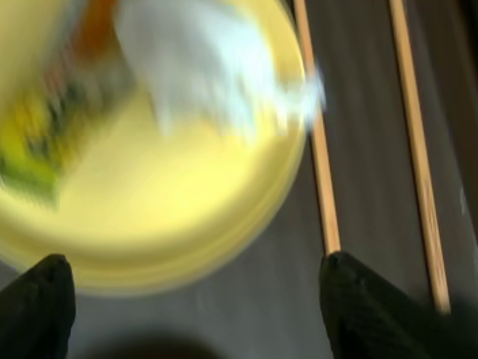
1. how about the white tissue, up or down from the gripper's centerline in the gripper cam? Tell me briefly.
Move the hand up.
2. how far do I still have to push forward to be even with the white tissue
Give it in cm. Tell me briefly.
12.9 cm.
